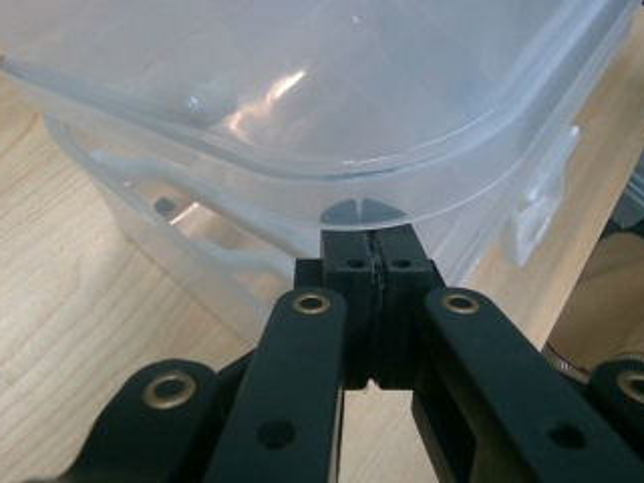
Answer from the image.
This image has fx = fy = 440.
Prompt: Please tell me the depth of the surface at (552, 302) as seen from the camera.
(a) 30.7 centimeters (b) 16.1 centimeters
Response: a

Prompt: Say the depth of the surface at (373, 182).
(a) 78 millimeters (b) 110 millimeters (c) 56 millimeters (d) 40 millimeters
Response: b

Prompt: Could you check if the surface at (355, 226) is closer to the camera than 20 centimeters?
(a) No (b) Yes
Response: b

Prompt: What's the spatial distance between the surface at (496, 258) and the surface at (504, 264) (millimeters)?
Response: 7 millimeters

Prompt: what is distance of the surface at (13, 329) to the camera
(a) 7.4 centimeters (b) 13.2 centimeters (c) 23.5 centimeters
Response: c

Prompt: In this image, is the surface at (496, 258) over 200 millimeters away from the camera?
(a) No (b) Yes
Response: b

